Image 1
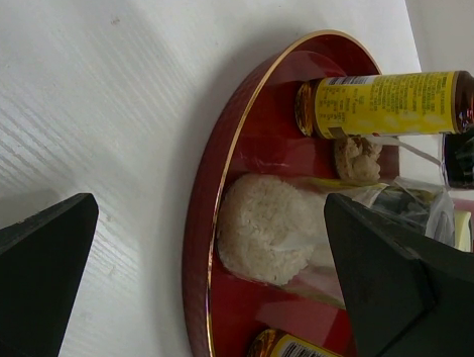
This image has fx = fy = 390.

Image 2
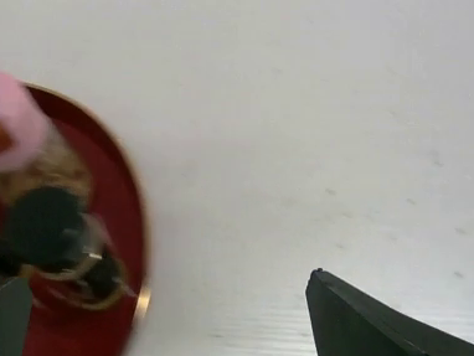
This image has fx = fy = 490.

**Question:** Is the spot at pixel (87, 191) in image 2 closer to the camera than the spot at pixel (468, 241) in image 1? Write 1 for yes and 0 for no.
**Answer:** 0

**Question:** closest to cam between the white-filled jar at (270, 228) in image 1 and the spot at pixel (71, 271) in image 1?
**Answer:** The spot at pixel (71, 271) in image 1

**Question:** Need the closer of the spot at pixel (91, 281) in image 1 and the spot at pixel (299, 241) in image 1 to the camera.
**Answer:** The spot at pixel (91, 281) in image 1

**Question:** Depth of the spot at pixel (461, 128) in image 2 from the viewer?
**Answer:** About 36.5 centimetres

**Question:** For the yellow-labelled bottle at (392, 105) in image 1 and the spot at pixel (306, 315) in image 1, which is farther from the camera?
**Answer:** The spot at pixel (306, 315) in image 1

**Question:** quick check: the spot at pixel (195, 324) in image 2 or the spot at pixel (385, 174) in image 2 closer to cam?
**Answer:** The spot at pixel (195, 324) in image 2

